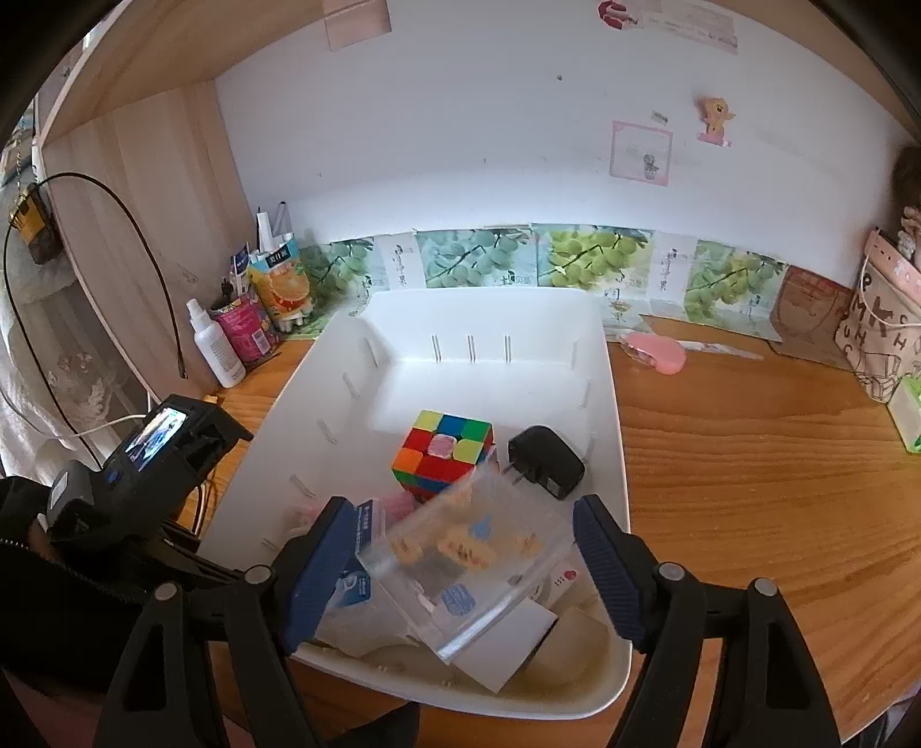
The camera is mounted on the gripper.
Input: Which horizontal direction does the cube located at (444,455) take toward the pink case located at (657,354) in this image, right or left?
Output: Right.
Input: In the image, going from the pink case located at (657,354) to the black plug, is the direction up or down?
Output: Down.
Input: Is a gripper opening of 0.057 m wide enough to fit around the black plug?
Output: Yes.
